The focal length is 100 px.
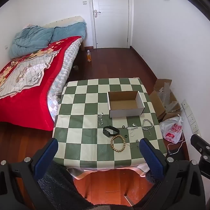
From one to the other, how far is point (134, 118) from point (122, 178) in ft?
1.832

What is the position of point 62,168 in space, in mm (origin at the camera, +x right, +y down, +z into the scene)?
(-185, 282, 344)

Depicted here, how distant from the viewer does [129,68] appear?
1.649 m

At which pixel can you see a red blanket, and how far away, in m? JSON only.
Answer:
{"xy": [26, 106], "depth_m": 0.551}

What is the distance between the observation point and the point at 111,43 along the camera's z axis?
7.134 ft

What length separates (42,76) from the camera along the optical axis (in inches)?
26.41

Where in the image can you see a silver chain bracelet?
(147, 125)

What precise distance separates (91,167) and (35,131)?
35.42 inches

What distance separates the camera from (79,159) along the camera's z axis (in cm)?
38.5

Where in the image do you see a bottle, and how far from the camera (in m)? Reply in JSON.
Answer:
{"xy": [89, 56], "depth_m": 1.721}

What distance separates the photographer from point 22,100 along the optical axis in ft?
1.779

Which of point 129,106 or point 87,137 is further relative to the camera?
point 129,106

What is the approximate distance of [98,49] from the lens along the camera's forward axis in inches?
86.98

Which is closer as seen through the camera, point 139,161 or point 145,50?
point 139,161

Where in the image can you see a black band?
(111, 131)

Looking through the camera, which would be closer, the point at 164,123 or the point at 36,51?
the point at 164,123

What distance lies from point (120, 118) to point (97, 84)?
30.5cm

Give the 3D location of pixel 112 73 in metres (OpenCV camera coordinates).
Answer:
(0.122, -0.507, 1.536)

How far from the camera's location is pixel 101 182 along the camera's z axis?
2.082 ft

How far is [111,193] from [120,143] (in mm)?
563

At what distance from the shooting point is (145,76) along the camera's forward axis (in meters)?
1.504

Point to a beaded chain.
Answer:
(100,119)

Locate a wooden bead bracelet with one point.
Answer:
(118,143)
